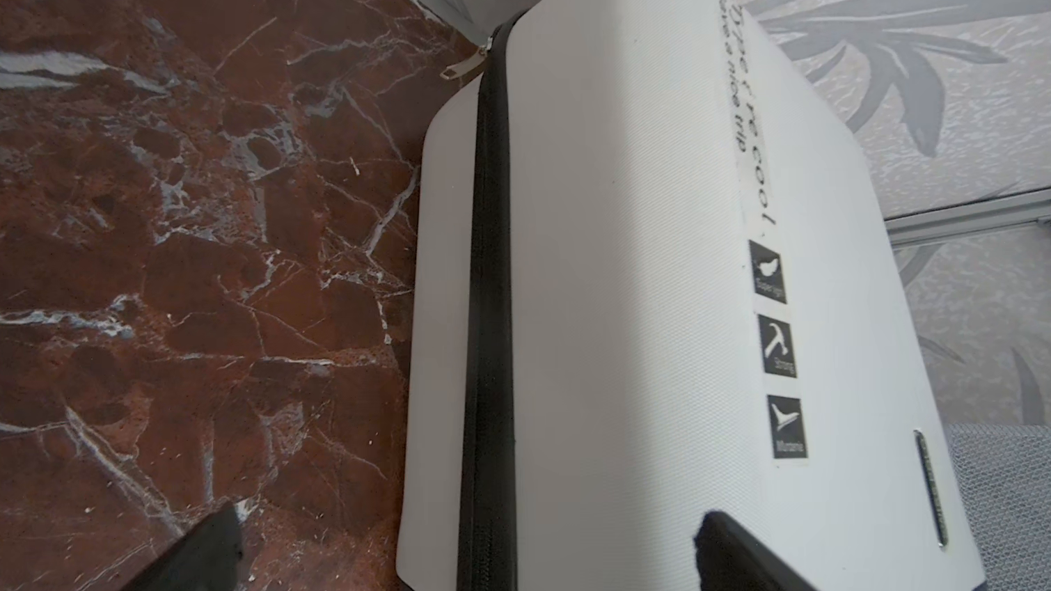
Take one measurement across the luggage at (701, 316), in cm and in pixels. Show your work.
Physical size: about 29.1 cm
Edge pixels: (414, 318), (909, 316)
Size in pixels = sqrt((909 - 414)^2 + (318 - 316)^2) = 495 px
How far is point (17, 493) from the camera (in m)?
0.20
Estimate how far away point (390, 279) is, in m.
0.33
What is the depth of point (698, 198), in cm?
17.9
